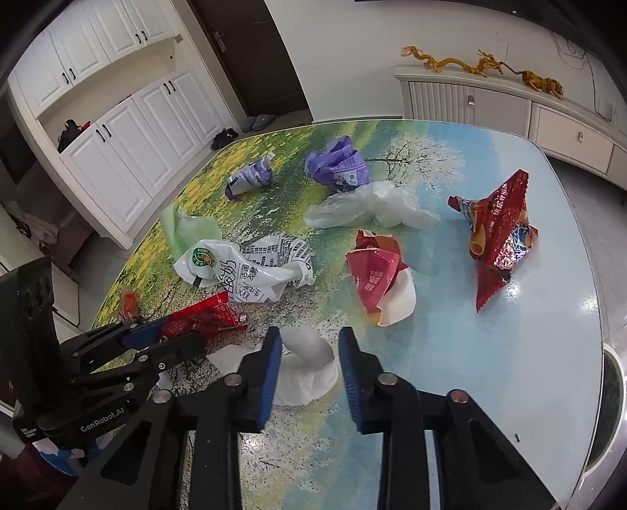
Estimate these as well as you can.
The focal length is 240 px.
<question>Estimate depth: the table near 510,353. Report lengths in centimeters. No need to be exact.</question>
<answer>Looks like 10 centimeters.</answer>
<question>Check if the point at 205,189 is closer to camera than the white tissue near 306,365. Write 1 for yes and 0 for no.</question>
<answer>0</answer>
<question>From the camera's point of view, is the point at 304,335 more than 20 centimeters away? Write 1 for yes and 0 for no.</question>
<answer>0</answer>
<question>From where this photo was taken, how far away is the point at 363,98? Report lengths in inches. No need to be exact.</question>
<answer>It's 43 inches away.</answer>
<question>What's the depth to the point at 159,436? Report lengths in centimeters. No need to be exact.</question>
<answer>Around 5 centimeters.</answer>
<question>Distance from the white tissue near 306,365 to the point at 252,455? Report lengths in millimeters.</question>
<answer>They're about 78 millimeters apart.</answer>
